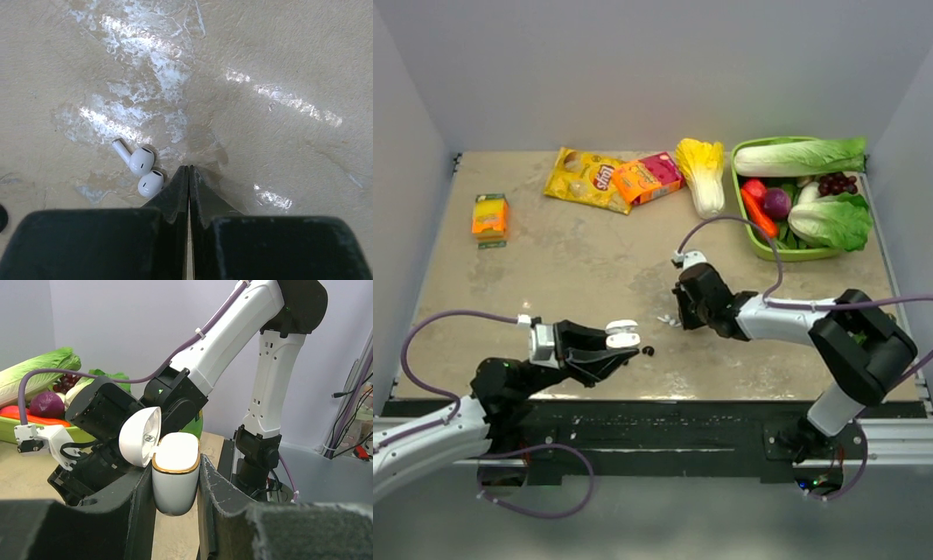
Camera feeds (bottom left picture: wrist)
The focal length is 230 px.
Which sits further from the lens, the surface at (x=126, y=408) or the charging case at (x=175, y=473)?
The surface at (x=126, y=408) is the farther one.
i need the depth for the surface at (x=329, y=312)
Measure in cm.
61.4 centimetres from the camera.
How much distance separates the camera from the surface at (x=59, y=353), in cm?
It's roughly 65.7 centimetres from the lens.
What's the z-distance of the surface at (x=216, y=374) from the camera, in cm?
Somewhere near 32.3 centimetres.
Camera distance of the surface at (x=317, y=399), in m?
About 0.702 metres from the camera.
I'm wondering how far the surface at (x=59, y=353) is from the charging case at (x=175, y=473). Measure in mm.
They're about 707 millimetres apart.
